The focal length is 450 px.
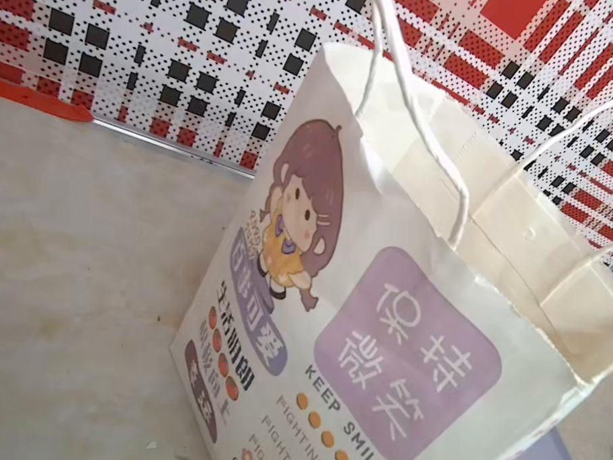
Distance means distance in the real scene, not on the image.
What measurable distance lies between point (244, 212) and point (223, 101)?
1.114 feet

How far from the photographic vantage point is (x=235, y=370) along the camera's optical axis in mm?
307

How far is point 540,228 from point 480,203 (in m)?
0.05

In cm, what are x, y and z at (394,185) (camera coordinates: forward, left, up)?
(19.1, -3.9, 1.8)

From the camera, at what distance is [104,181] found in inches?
20.16

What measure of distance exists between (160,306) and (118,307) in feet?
0.10

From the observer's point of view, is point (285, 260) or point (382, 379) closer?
point (382, 379)

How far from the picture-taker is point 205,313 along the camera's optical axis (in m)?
0.36

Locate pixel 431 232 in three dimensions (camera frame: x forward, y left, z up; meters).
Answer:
(0.180, -0.052, -0.001)

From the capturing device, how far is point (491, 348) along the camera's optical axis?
0.17 meters

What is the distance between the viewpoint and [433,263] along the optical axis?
183 millimetres

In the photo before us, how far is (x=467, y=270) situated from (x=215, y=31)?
0.47 m

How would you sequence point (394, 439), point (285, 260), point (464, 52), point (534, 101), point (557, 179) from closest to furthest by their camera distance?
point (394, 439), point (285, 260), point (464, 52), point (534, 101), point (557, 179)

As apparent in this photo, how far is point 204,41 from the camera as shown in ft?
1.85

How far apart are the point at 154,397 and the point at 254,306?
0.15 meters

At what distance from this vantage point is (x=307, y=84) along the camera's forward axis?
25.4 cm

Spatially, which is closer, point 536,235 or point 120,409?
point 536,235

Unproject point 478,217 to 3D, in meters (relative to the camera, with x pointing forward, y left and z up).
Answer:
(0.309, -0.125, 0.009)

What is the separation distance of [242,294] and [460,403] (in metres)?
0.16

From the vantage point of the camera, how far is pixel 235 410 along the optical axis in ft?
1.02

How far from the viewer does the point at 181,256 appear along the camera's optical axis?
1.596 feet

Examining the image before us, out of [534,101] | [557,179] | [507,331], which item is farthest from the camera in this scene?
[557,179]
